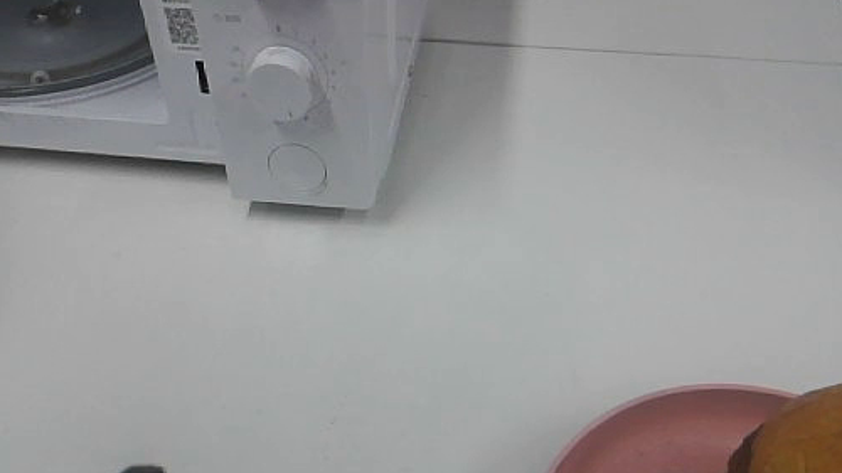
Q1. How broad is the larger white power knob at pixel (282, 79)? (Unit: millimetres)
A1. Maybe 38 millimetres.

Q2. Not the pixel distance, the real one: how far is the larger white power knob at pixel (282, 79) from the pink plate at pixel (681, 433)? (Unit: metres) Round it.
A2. Looks like 0.27 metres.

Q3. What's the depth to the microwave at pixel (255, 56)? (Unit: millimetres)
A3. The camera is 456 millimetres from the microwave at pixel (255, 56).

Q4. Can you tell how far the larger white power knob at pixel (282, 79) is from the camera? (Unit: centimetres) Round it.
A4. Maybe 45 centimetres.

